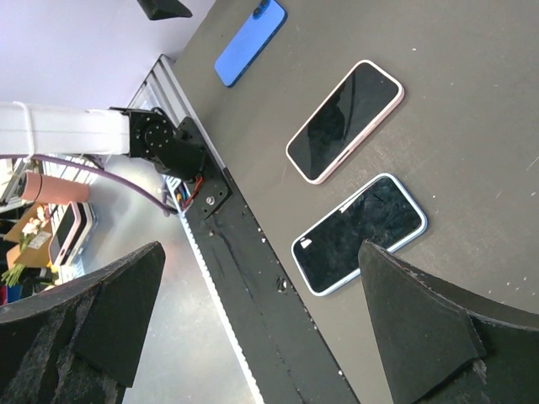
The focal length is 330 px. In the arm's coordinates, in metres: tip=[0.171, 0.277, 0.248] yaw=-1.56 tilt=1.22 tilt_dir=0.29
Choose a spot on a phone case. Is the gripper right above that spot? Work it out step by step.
Phone case: pixel (393, 104)
Spot straight below the gripper: (405, 272)
Gap right in the image ~ 0.008 m (measured in the arm's xy plane; from this camera angle, the point appears left of the landing spot)
Gap up in the image ~ 0.181 m
Image right, in the arm's axes = (cos(yaw), sin(yaw)) = (cos(-1.56), sin(-1.56)) = (0.011, -1.000)
Image up, in the arm's axes = (-sin(yaw), cos(yaw)) = (1.000, 0.011)
Move = gap right * image right + gap up * image up = 0.008 * (0.011, -1.000) + 0.181 * (1.000, 0.011) = (0.181, -0.006) m
Target = tip + move = (0.171, 0.277) + (0.181, -0.006) = (0.352, 0.271) m
Length of the move = sqrt(0.181**2 + (-0.006)**2) = 0.181 m
Lined up (within 0.02 m)? 0.181 >= 0.02, so no
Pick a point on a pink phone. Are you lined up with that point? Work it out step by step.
Pink phone: pixel (367, 94)
Spot straight below the gripper: (405, 272)
Gap right in the image ~ -0.019 m
Gap up in the image ~ 0.201 m
Image right, in the arm's axes = (cos(yaw), sin(yaw)) = (cos(-1.56), sin(-1.56)) = (0.011, -1.000)
Image up, in the arm's axes = (-sin(yaw), cos(yaw)) = (1.000, 0.011)
Move = gap right * image right + gap up * image up = -0.019 * (0.011, -1.000) + 0.201 * (1.000, 0.011) = (0.201, 0.021) m
Target = tip + move = (0.171, 0.277) + (0.201, 0.021) = (0.372, 0.298) m
Length of the move = sqrt(0.201**2 + 0.021**2) = 0.202 m
Lined up (within 0.02 m)? 0.202 >= 0.02, so no
